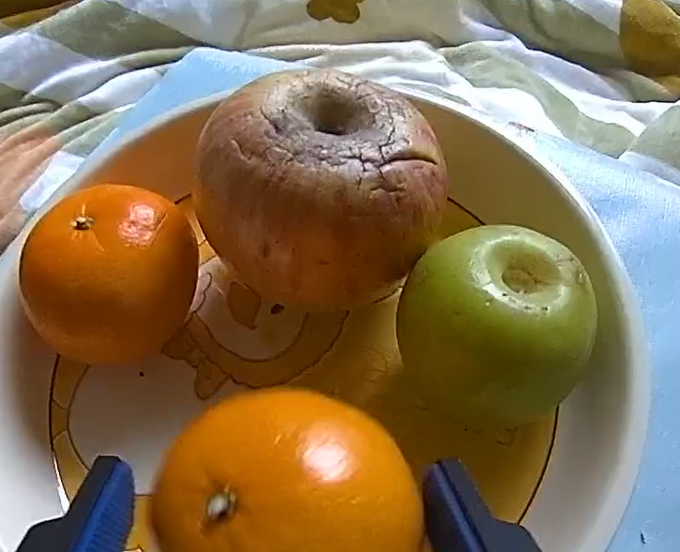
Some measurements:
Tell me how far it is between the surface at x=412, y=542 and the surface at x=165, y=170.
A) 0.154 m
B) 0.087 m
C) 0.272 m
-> A)
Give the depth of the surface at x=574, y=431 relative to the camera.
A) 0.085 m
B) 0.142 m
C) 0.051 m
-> B)
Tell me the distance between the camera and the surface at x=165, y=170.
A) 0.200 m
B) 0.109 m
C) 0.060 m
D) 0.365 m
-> A)
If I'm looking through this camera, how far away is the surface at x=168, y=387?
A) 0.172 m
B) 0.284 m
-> A)
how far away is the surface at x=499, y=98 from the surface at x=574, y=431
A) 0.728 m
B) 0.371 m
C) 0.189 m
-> B)
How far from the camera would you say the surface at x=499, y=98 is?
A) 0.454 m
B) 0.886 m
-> A)
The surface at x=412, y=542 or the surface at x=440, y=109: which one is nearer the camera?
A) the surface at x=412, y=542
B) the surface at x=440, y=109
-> A)
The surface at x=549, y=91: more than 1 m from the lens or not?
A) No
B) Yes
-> A)
